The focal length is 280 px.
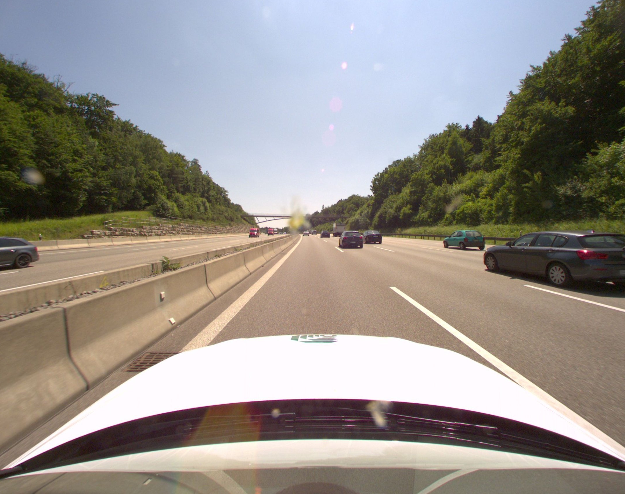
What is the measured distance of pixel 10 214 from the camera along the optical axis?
107ft

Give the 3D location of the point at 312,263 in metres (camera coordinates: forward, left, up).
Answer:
(13.11, 0.02, -0.74)

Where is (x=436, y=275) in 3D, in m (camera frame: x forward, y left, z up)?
(9.26, -4.02, -0.89)

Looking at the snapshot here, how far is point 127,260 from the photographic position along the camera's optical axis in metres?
15.7

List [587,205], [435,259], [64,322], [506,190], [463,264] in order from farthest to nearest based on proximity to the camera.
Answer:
[506,190] > [587,205] > [435,259] > [463,264] > [64,322]

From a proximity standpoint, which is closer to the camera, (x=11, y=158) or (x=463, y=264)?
(x=463, y=264)

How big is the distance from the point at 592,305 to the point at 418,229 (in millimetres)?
53194

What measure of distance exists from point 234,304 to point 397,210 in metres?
70.9

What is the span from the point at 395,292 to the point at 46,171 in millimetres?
45428

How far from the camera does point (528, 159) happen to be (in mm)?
32370

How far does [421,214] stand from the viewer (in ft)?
193

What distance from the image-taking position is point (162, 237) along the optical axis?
43.7 metres

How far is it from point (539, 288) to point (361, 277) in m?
4.51

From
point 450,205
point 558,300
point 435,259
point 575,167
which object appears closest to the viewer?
point 558,300

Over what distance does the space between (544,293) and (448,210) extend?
50.1 metres

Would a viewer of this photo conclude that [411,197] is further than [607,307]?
Yes

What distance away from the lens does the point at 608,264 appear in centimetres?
606

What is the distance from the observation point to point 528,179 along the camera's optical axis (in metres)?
32.6

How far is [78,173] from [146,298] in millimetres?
46571

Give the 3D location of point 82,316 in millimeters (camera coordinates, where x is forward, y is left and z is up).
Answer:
(2947, 2383, -702)

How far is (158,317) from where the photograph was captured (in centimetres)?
424

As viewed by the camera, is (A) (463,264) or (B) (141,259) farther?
(B) (141,259)

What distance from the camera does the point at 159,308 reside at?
434 centimetres
